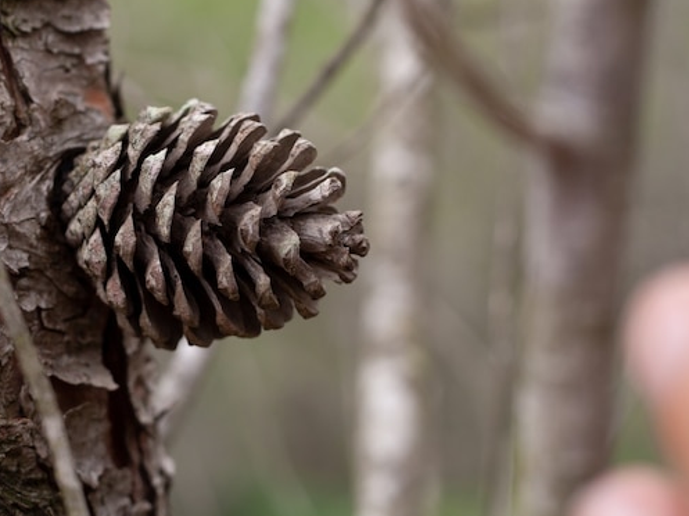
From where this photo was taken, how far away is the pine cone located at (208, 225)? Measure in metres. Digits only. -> 0.330
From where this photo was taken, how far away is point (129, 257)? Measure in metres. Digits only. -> 0.327
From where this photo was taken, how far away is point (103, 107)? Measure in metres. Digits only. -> 0.382
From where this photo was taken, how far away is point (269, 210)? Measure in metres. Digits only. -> 0.322
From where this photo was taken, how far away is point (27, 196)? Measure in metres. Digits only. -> 0.350
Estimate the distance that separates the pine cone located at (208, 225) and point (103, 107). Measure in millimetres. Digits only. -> 68
